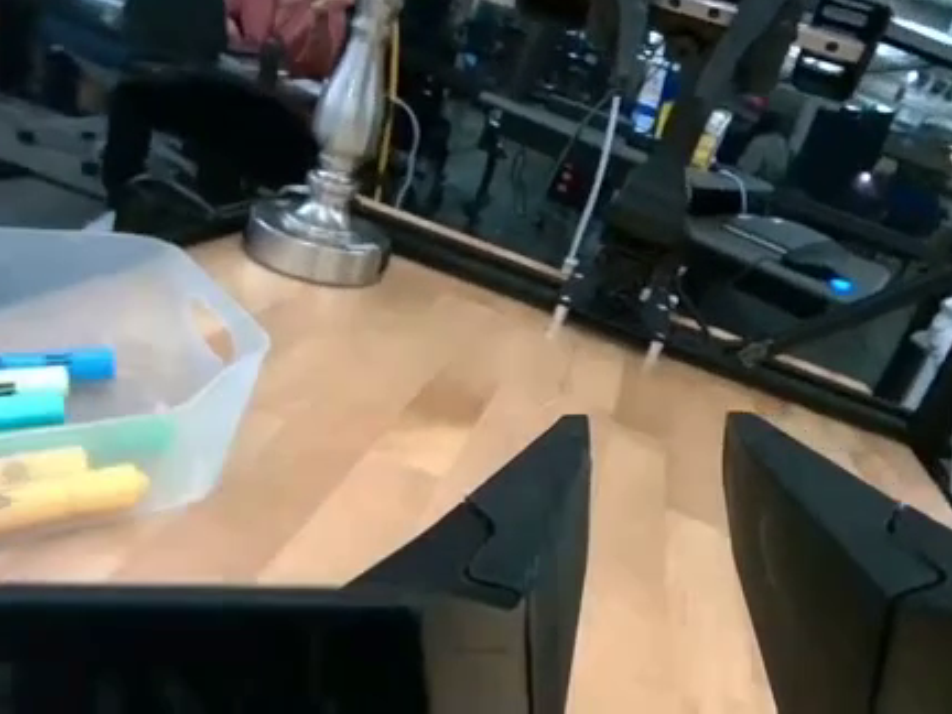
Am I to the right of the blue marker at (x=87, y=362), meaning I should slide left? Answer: Yes
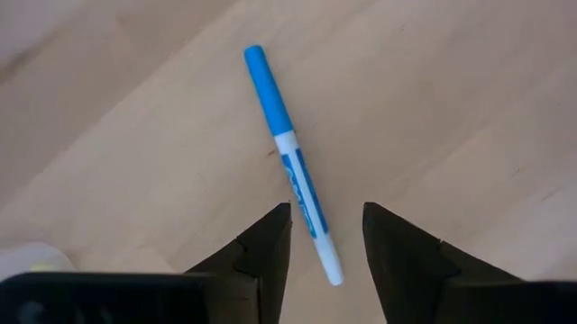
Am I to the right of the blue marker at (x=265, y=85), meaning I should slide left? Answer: Yes
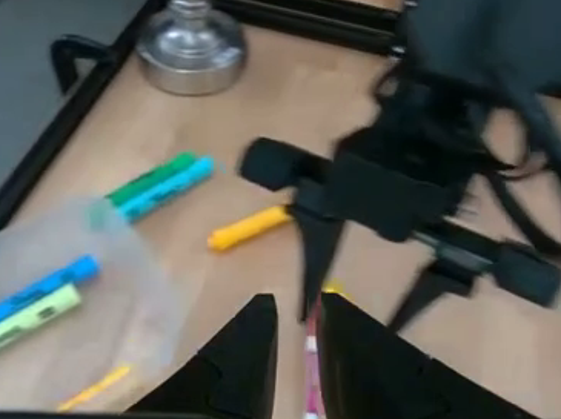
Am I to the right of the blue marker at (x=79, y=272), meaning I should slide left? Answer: Yes
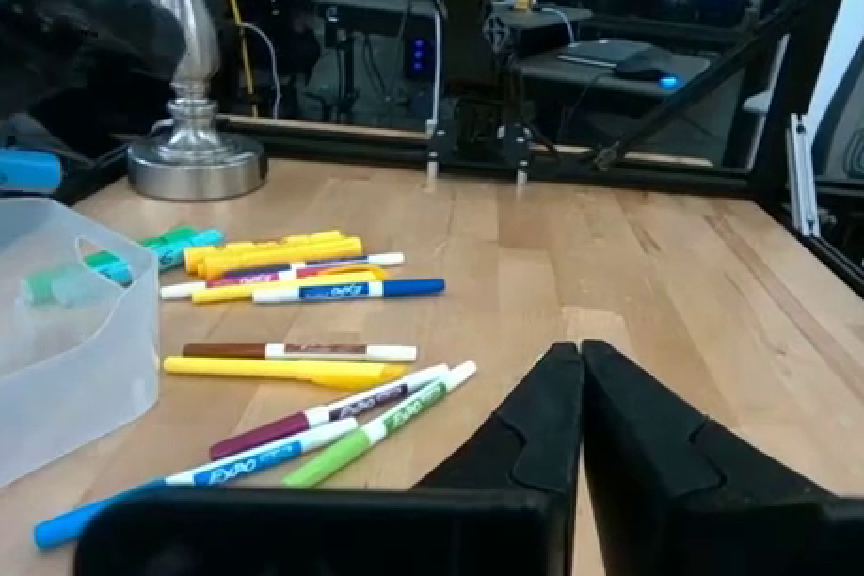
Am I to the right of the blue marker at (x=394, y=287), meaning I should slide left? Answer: Yes
